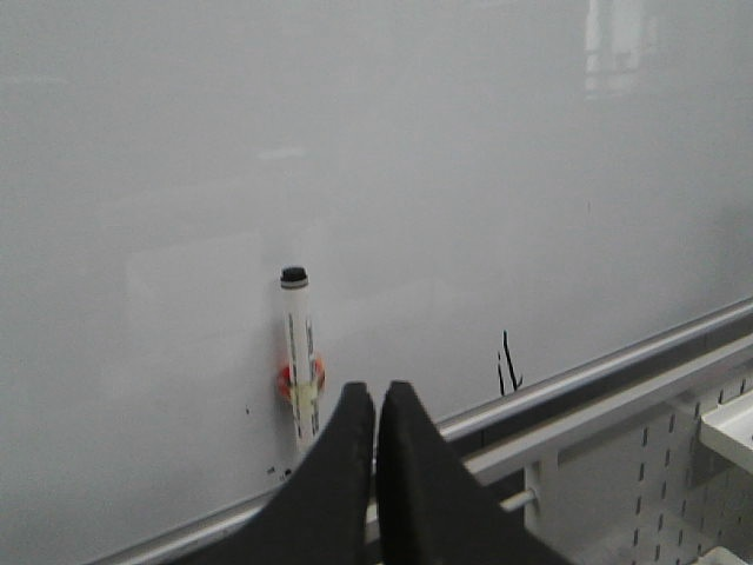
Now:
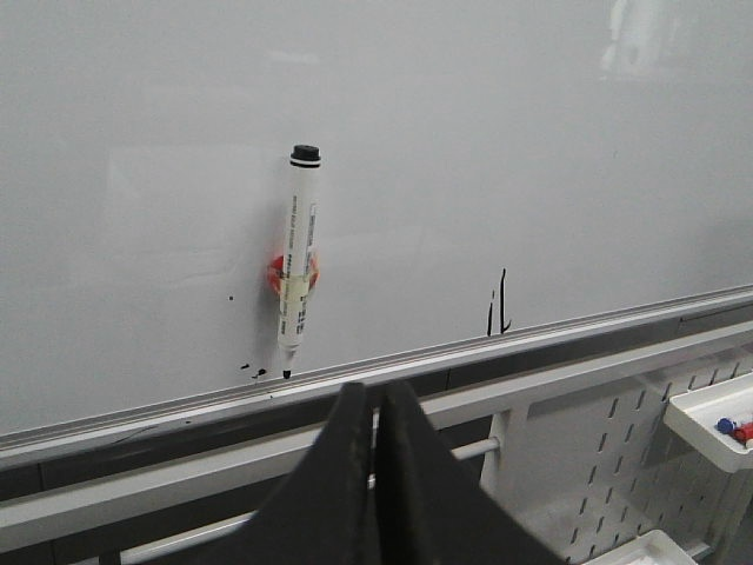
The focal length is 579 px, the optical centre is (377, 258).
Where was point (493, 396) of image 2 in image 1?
[521, 449]
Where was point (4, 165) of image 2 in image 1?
[28, 340]
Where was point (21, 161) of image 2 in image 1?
[43, 334]
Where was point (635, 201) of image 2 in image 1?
[624, 241]
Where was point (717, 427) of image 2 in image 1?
[751, 439]
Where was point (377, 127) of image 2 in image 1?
[358, 232]
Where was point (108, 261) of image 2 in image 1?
[132, 402]
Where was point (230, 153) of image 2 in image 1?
[226, 285]
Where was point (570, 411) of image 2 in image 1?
[601, 449]
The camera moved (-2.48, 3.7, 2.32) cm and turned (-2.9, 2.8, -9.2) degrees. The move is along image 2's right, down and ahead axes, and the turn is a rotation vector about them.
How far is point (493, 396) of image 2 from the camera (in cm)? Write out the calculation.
Same point in image 1: (521, 449)
Lens distortion: small
Corrected for the turn = (521, 449) rotated by (2.9, -2.8, 9.2) degrees = (460, 433)
Disparity in y = 433 − 396 = 37 px
Pixels from centre = 433 − 258 = 175 px
Depth = (focal length × move down − pixels from centre × move ahead) / disparity = (579 × 3.7 − 175 × 2.32) / 37 = (2142.3 − 406) / 37 = 1736.3 / 37 = 46.9 cm
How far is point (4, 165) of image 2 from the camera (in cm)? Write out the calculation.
Same point in image 1: (28, 340)
Lens distortion: small
Corrected for the turn = (28, 340) rotated by (2.9, -2.8, 9.2) degrees = (-17, 252)
Disparity in y = 252 − 165 = 87 px
Pixels from centre = 252 − 258 = -6 px
Depth = (focal length × move down − pixels from centre × move ahead) / disparity = (579 × 3.7 − (-6) × 2.32) / 87 = (2142.3 − (-13.92)) / 87 = 2156.22 / 87 = 24.8 cm
